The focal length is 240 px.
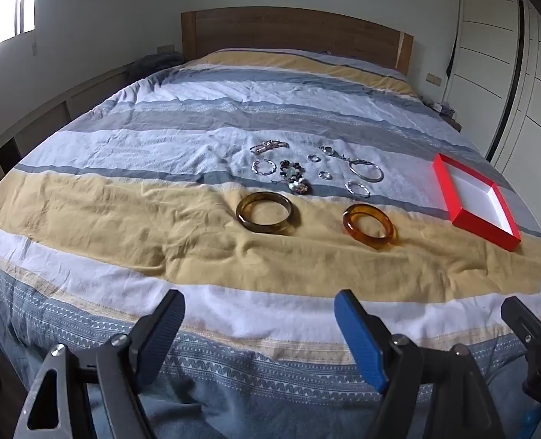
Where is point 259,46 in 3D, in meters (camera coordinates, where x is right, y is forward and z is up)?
(-0.072, 1.457, 1.347)

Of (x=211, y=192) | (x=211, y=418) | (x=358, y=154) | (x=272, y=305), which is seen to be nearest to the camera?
(x=211, y=418)

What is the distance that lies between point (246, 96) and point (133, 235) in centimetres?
61.9

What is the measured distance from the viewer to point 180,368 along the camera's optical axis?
0.499 ft

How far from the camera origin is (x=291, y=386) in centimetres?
15.4

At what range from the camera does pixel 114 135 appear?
466 mm

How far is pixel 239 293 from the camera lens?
0.731 feet

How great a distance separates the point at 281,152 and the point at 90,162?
15.69 inches

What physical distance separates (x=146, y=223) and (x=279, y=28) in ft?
5.99

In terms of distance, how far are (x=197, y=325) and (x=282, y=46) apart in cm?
190.8

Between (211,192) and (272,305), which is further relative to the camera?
(211,192)

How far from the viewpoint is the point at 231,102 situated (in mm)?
644

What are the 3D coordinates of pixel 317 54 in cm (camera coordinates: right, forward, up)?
(32.7, 128.8, 111.9)

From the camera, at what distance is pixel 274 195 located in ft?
1.07

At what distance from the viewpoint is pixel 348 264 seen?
0.826 feet

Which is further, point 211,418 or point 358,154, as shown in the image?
point 358,154

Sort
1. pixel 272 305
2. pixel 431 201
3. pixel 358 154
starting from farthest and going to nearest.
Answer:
1. pixel 358 154
2. pixel 431 201
3. pixel 272 305

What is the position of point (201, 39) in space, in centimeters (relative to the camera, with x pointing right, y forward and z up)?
(-53.0, 141.9, 146.2)

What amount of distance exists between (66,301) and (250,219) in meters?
0.26

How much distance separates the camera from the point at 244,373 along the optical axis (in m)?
0.15

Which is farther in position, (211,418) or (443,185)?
(443,185)

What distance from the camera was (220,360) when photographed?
6.17 inches

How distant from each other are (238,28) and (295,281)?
192.9 cm
